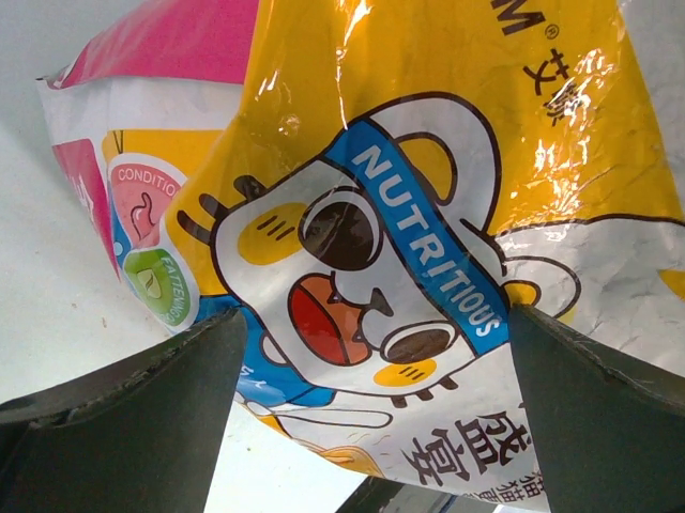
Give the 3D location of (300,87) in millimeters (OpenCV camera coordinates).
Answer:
(-10, -39, 107)

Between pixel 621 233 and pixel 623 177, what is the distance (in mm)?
16

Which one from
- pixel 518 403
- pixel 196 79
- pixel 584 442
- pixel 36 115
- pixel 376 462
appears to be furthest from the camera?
pixel 36 115

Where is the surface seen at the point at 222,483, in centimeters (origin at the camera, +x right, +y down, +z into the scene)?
(-7.9, 15.1, 31.0)

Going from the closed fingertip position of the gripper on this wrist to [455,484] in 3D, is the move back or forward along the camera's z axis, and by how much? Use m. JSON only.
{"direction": "forward", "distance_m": 0.046}

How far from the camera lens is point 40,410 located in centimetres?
7.0

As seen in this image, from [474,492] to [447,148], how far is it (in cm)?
15.4

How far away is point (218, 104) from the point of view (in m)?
0.13

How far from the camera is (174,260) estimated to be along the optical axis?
136 mm

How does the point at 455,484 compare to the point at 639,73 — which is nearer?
the point at 639,73

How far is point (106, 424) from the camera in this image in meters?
0.08

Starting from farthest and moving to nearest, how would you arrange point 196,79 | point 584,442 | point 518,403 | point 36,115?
point 36,115 > point 518,403 > point 196,79 > point 584,442

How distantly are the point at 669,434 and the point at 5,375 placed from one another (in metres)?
0.29

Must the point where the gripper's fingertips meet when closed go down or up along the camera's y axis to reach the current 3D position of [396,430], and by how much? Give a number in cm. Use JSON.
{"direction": "down", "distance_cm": 5.4}

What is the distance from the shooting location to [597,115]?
0.330 feet

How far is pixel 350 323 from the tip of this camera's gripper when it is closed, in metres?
0.008

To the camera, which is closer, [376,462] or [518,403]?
[518,403]

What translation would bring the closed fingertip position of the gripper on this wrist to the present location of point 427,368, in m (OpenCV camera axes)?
(0.019, 0.019, 0.007)

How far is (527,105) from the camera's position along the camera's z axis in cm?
10.4

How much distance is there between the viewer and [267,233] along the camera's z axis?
0.424ft

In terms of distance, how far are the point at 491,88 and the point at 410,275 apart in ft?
0.18

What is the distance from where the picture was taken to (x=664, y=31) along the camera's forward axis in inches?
3.45

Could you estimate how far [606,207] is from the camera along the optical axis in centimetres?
11.1

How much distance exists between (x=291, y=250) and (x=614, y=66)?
9.4 cm

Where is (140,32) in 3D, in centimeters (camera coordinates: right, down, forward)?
(-6.3, -7.1, 14.9)

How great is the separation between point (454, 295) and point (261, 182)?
0.209ft

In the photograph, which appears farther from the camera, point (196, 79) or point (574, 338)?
point (196, 79)
